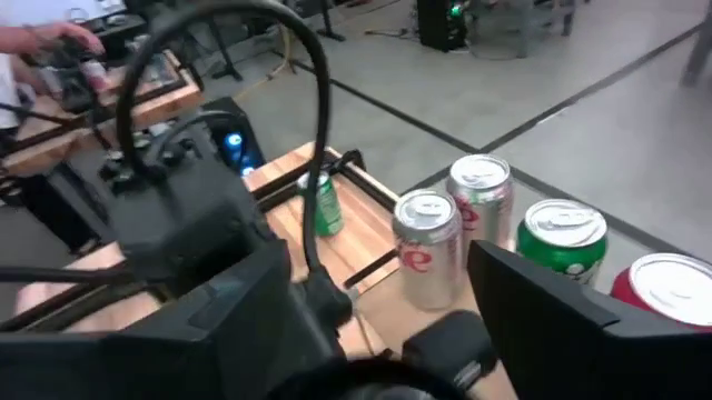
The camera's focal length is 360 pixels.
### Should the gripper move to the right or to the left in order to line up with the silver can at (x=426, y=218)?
right

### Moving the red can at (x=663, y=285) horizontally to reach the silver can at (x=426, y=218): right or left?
left

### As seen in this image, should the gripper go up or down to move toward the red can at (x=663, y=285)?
down

